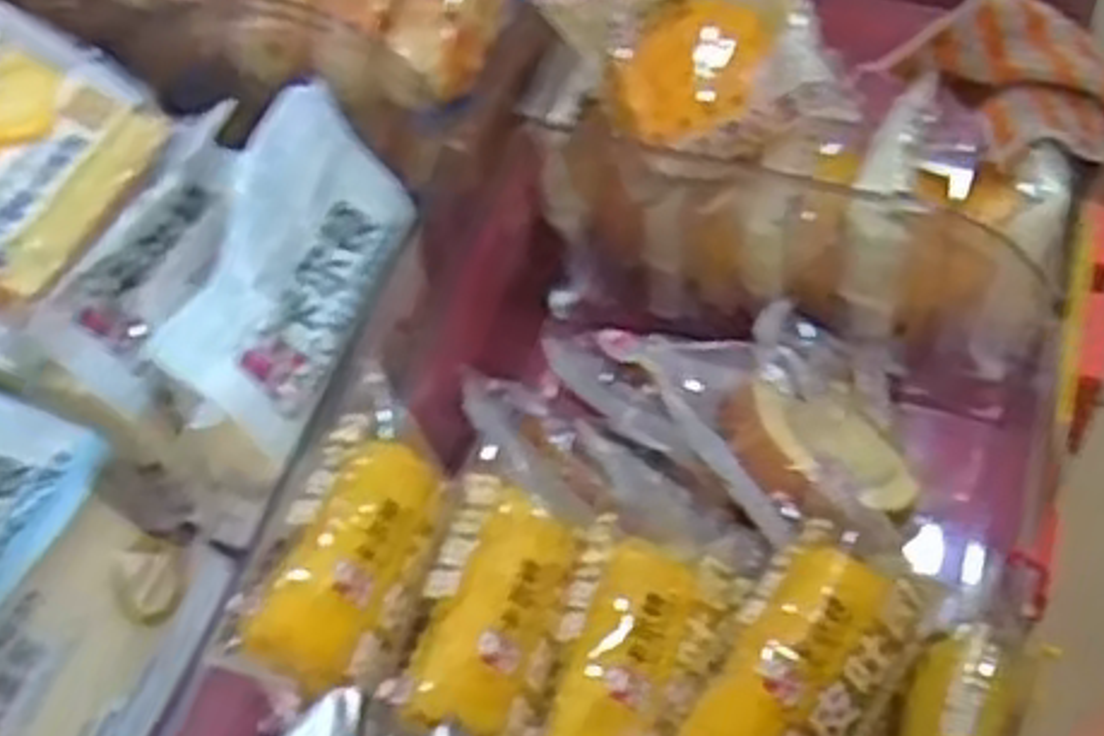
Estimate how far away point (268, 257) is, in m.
0.548
